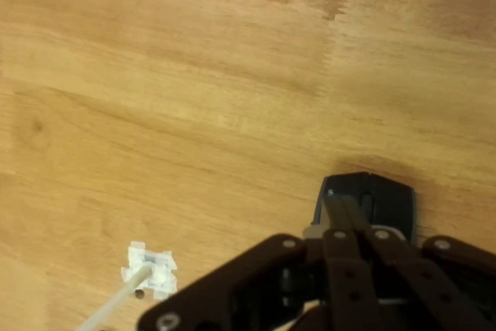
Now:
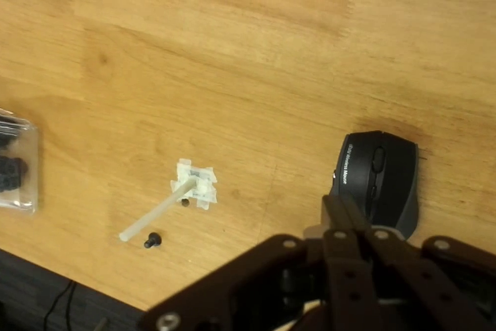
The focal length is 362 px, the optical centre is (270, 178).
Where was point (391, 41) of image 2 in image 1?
[376, 100]
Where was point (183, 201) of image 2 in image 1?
[136, 293]
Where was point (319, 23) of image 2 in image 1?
[290, 81]
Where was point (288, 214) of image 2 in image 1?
hidden
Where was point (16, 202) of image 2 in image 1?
out of view
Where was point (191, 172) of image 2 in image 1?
[145, 257]
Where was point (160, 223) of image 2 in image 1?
[110, 319]
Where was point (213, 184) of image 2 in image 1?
[173, 271]
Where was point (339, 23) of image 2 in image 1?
[314, 81]
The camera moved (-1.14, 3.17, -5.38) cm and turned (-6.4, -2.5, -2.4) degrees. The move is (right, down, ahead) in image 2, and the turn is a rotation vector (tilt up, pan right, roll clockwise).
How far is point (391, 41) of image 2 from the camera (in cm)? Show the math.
Same point in image 1: (376, 100)
Lens distortion: small
With the camera's turn undone = (376, 100) rotated by (6.4, 2.5, 2.4) degrees = (401, 60)
Parallax in y = 60 − 41 = 19 px
Pixels from centre = 60 − 178 = -118 px
Depth = (focal length × move down − pixels from centre × move ahead) / parallax = (362 × 3.17 − (-118) × (-5.38)) / 19 = (1147.54 − 634.84) / 19 = 512.7 / 19 = 27.0 cm
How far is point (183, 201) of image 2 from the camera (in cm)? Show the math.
Same point in image 1: (136, 293)
Lens distortion: small
With the camera's turn undone = (136, 293) rotated by (6.4, 2.5, 2.4) degrees = (153, 243)
Parallax in y = 243 − 201 = 42 px
Pixels from centre = 243 − 178 = 65 px
Depth = (focal length × move down − pixels from centre × move ahead) / parallax = (362 × 3.17 − 65 × (-5.38)) / 42 = (1147.54 − (-349.7)) / 42 = 1497.24 / 42 = 35.6 cm
